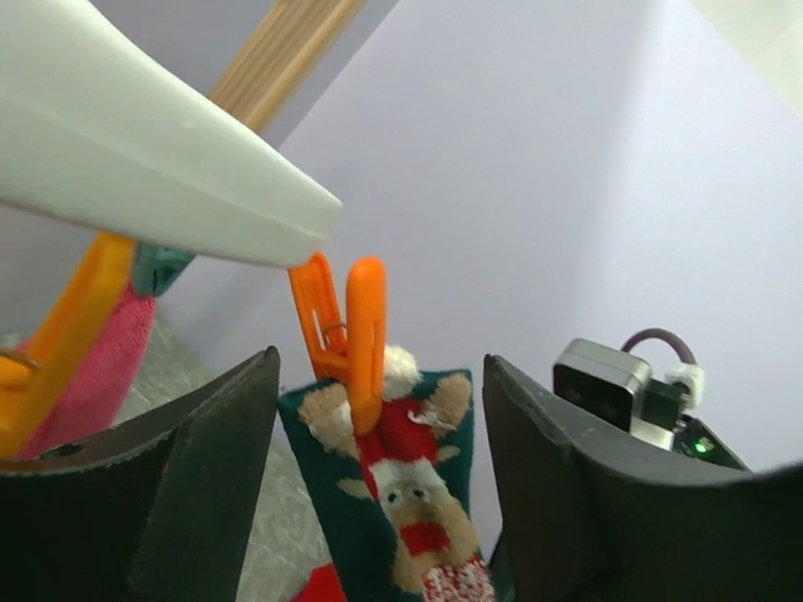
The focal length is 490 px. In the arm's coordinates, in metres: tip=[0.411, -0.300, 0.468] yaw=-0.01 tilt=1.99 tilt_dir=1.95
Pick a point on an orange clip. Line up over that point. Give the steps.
Orange clip: pixel (346, 350)
Spot straight below the gripper: (378, 364)
Gap right in the image: about -0.010 m
Gap up in the image: about 0.000 m
Image right, in the arm's axes = (cos(yaw), sin(yaw)) = (cos(-0.01), sin(-0.01)) = (1.000, -0.010)
Image up, in the arm's axes = (-sin(yaw), cos(yaw)) = (0.010, 1.000)
Move = gap right * image right + gap up * image up = -0.010 * (1.000, -0.010) + 0.000 * (0.010, 1.000) = (-0.010, 0.000) m
Target = tip + move = (0.411, -0.300) + (-0.010, 0.000) = (0.401, -0.300) m
Length of the move = sqrt((-0.010)^2 + 0.000^2) = 0.010 m
Lined up to begin with (within 0.02 m)? 0.010 < 0.02, so yes
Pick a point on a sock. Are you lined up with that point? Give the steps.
Sock: pixel (389, 489)
Spot straight below the gripper: (378, 364)
Gap right in the image: about 0.032 m
Gap up in the image: about -0.001 m
Image right, in the arm's axes = (cos(yaw), sin(yaw)) = (cos(-0.01), sin(-0.01)) = (1.000, -0.010)
Image up, in the arm's axes = (-sin(yaw), cos(yaw)) = (0.010, 1.000)
Move = gap right * image right + gap up * image up = 0.032 * (1.000, -0.010) + (-0.001) * (0.010, 1.000) = (0.032, -0.001) m
Target = tip + move = (0.411, -0.300) + (0.032, -0.001) = (0.443, -0.301) m
Length of the move = sqrt(0.032^2 + (-0.001)^2) = 0.032 m
Lined up (within 0.02 m)? 0.032 >= 0.02, so no
